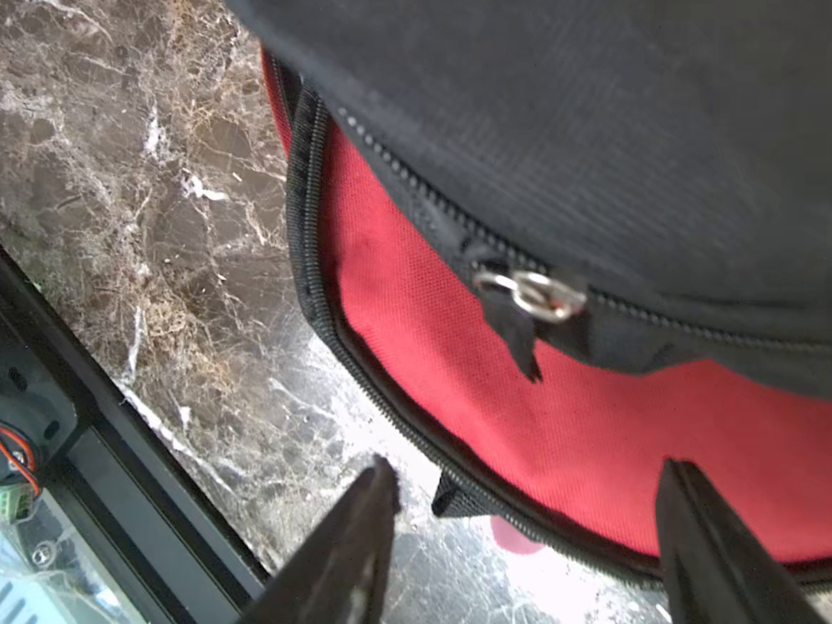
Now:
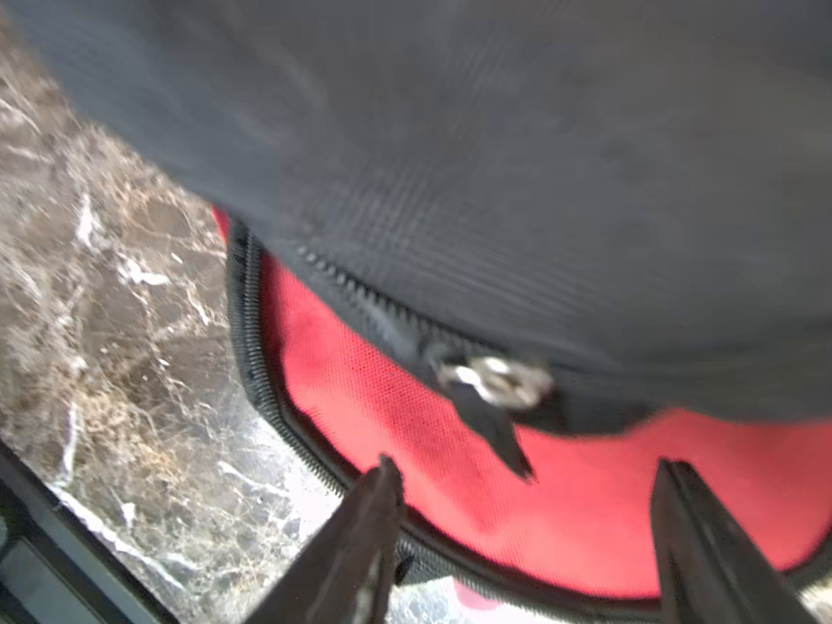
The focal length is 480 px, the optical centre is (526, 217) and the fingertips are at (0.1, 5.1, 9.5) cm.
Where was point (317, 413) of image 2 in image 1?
[370, 333]
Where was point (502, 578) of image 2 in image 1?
[548, 522]
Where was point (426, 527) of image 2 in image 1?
[474, 460]
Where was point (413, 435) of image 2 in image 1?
[467, 368]
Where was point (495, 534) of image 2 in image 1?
[544, 477]
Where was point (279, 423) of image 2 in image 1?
[333, 339]
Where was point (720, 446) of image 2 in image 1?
[790, 419]
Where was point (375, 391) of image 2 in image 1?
[430, 319]
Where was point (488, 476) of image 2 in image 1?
[541, 419]
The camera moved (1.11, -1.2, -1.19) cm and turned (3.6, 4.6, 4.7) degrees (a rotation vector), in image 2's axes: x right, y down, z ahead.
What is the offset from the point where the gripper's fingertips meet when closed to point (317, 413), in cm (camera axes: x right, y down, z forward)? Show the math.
In image 1: (370, 333)
Lens distortion: small, but non-square pixels can throw off triangulation
Estimated depth: about 17.5 cm
Right of the camera: about -7.6 cm
Down from the camera: about 6.7 cm
Offset = (right, down, depth) - fingertips = (-7.6, 6.7, 17.5) - (0.1, 5.1, 9.5) = (-7.7, 1.6, 8.0) cm
Is that point where the fingertips would close? no
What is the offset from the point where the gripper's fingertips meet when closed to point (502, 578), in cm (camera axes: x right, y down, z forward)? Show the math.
In image 1: (548, 522)
Lens distortion: small
Corrected for the turn = (548, 522) rotated by (-3.6, -4.6, -4.7) degrees = (537, 564)
Disparity in x = 537 - 502 = 35 px
Pixels from centre = 537 - 526 = 11 px
Depth = (focal length * move right - pixels from centre * move ahead) / disparity = (480 * 1.11 - 11 * (-1.19)) / 35 = (532.8 - (-13.09)) / 35 = 545.89 / 35 = 15.6 cm
Right of the camera: about -0.8 cm
Down from the camera: about 11.0 cm
Offset = (right, down, depth) - fingertips = (-0.8, 11.0, 15.6) - (0.1, 5.1, 9.5) = (-0.9, 5.9, 6.1) cm
Is that point where the fingertips would close? no
